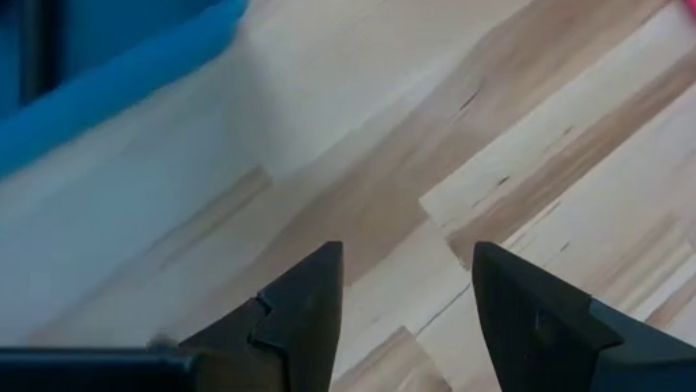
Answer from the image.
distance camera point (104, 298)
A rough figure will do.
approximately 8 inches
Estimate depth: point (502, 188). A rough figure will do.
approximately 8 inches
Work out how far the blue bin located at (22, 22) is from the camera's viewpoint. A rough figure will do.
approximately 7 inches
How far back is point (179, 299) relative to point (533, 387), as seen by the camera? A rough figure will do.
approximately 5 inches
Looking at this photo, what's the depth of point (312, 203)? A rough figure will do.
approximately 8 inches
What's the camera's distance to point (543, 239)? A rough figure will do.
approximately 9 inches
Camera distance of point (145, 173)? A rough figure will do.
approximately 7 inches
